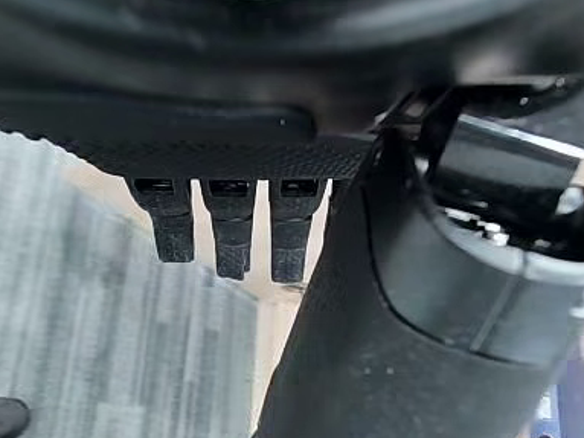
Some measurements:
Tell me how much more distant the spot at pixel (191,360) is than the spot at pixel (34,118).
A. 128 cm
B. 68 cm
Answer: B
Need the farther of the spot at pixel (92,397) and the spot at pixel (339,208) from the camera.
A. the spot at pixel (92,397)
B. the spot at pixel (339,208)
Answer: A
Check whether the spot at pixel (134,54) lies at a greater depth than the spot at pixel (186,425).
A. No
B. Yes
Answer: A
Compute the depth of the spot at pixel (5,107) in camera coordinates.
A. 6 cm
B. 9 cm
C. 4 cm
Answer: A
